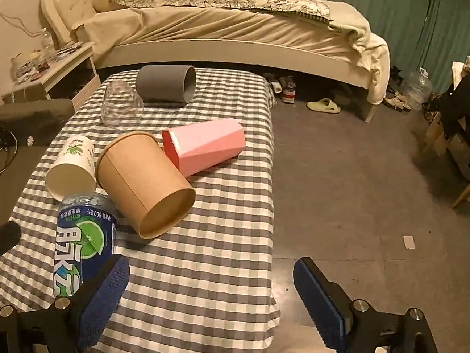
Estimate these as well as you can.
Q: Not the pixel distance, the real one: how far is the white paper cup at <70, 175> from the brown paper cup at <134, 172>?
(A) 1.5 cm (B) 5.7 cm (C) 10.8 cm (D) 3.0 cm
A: C
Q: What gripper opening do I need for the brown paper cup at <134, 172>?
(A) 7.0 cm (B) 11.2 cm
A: A
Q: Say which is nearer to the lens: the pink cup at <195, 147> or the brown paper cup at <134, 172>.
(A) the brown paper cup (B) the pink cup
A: A
